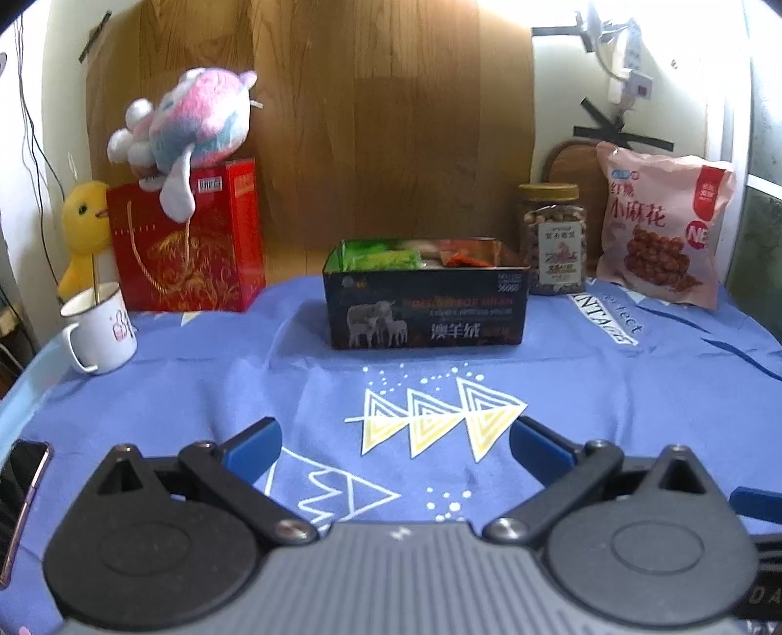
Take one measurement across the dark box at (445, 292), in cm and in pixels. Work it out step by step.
Physical size ≈ 19.2 cm
Opposite edges: (326, 295), (527, 291)
Apparent size = sqrt((527 - 326)^2 + (295 - 291)^2) = 201 px
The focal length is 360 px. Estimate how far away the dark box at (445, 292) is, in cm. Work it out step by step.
Depth = focal length * physical size / apparent size = 360 * 19.2 / 201 = 34.4 cm
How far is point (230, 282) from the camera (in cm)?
41.9
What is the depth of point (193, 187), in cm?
35.4
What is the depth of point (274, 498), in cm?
20.6
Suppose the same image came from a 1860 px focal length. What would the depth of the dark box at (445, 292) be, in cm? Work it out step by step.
Depth = focal length * physical size / apparent size = 1860 * 19.2 / 201 = 177.7 cm
